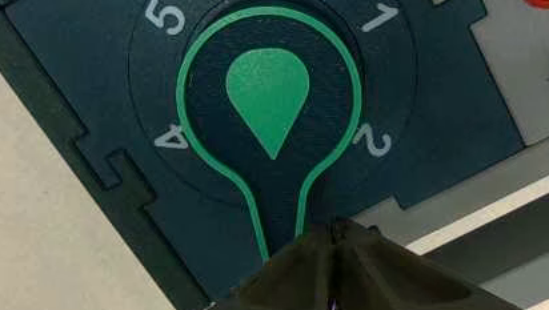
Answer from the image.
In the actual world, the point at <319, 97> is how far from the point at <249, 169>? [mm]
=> About 23 millimetres.
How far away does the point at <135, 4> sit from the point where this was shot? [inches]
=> About 5.5 inches.
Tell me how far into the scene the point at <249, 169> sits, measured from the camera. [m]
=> About 0.131 metres.
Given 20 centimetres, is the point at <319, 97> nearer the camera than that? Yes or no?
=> Yes.
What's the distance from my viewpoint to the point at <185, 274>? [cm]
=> About 16.4 centimetres.
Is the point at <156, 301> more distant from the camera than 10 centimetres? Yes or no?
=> Yes.
